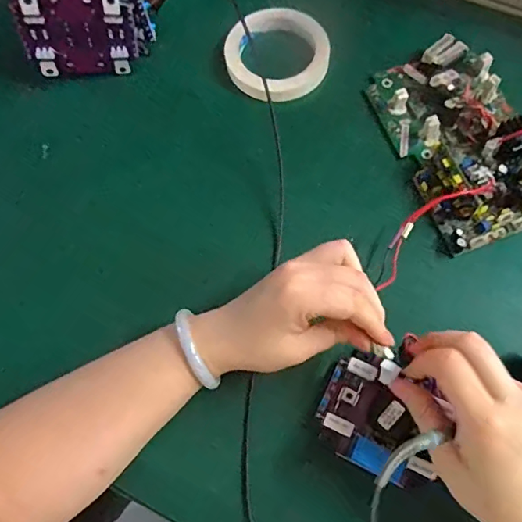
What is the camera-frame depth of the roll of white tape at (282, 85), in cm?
49.5
